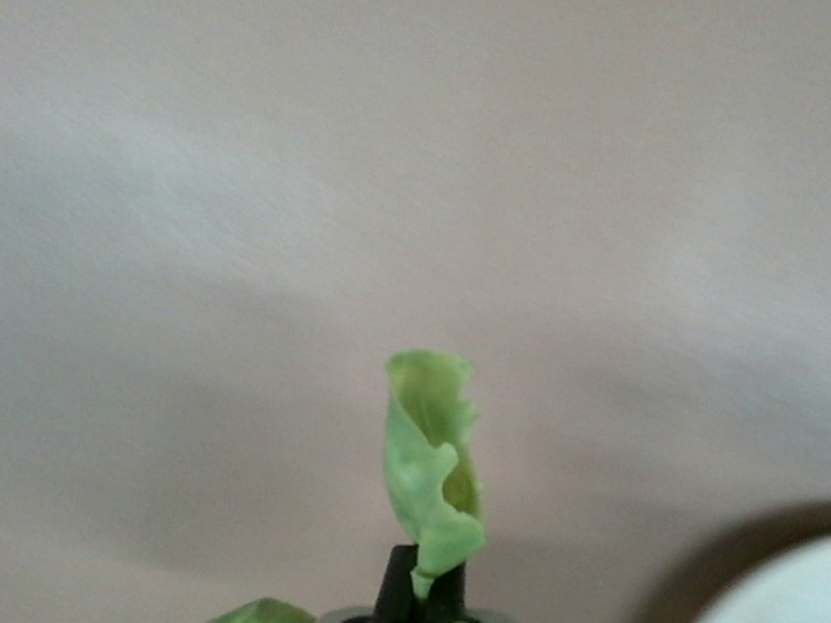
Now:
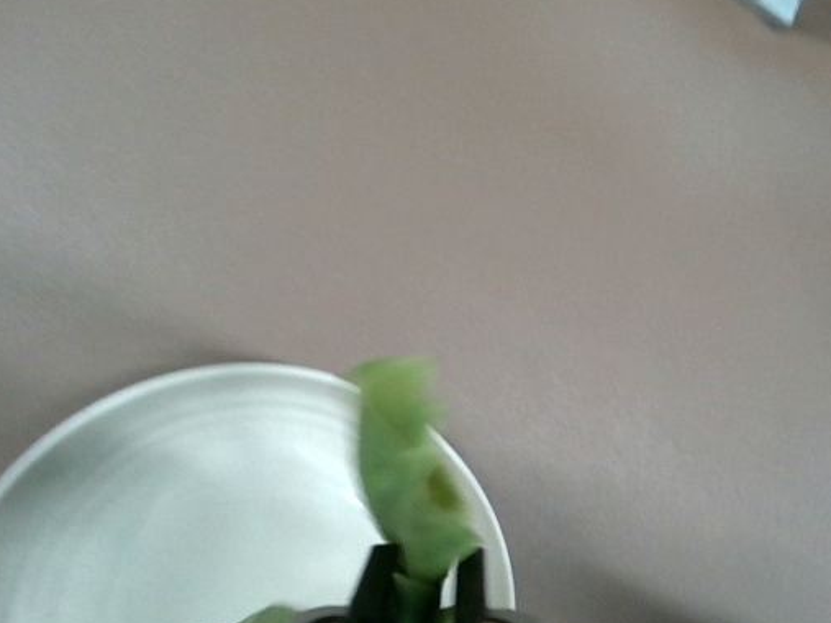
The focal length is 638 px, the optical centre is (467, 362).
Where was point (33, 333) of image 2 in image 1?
[649, 509]
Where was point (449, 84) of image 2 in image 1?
out of view
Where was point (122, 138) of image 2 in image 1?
[699, 332]
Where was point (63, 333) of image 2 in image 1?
[670, 506]
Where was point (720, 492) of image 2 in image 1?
out of view
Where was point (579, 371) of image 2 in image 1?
out of view
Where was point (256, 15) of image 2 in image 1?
[803, 185]
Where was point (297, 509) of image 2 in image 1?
out of view
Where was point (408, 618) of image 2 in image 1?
moved
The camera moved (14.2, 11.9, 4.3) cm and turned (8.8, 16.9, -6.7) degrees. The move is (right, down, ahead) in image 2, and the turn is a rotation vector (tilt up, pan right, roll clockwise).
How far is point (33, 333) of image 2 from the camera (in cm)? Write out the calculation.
In image 1: (649, 509)
Lens distortion: small
Corrected for the turn = (649, 509) rotated by (-8.8, -16.9, 6.7) degrees = (436, 620)
Shift in x = 436 - 33 = 403 px
Pixels from centre = 436 - 467 = -31 px
Depth = (focal length · move right - pixels from centre · move ahead) / shift = (638 · 14.2 - (-31) · 4.3) / 403 = (9059.6 - (-133.3)) / 403 = 9192.9 / 403 = 22.8 cm
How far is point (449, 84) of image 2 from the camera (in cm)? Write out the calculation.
In image 1: out of view, so can't triangulate
Depth ≈ 26.9 cm
